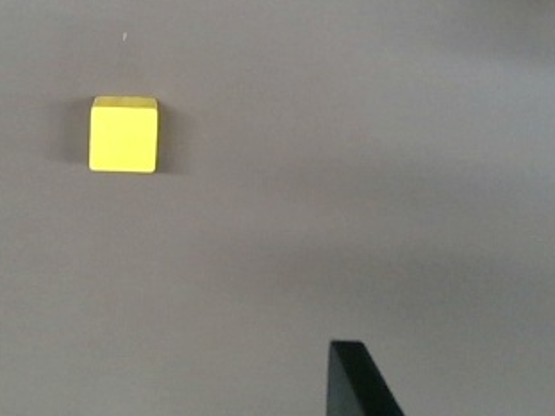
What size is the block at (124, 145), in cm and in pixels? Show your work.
Actual span ≈ 5.7 cm
Edge pixels: (124, 97), (124, 172)
Apparent span = 172 - 97 = 75 px
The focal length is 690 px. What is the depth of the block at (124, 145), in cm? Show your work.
Depth = focal length * actual span / apparent span = 690 * 5.7 / 75 = 52.4 cm
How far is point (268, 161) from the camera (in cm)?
57.1
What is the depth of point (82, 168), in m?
0.571
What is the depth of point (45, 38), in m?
0.551
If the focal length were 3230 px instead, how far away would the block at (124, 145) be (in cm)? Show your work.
Depth = focal length * actual span / apparent span = 3230 * 5.7 / 75 = 245.5 cm
